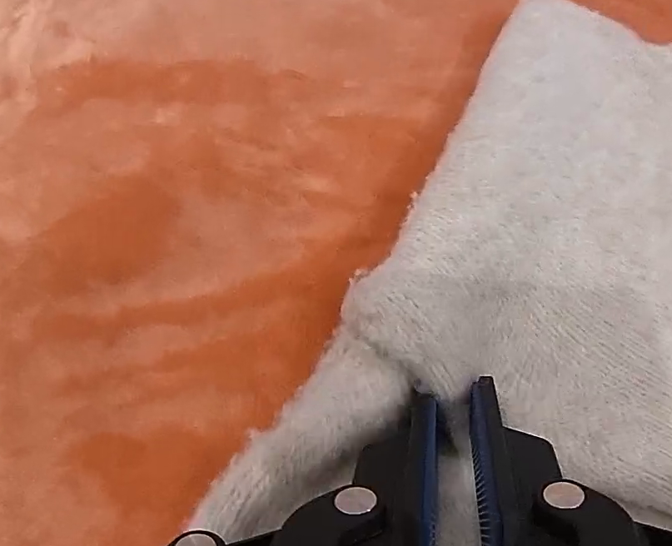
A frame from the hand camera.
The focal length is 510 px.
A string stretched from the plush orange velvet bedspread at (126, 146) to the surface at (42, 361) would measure 7.4cm.
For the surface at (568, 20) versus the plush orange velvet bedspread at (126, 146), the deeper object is the surface at (568, 20).
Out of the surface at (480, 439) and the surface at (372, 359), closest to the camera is the surface at (480, 439).
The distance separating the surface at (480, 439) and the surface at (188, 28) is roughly 19.1cm.
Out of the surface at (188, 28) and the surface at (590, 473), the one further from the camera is the surface at (188, 28).
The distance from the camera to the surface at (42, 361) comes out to 11.9cm.
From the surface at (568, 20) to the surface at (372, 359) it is 19.0cm.
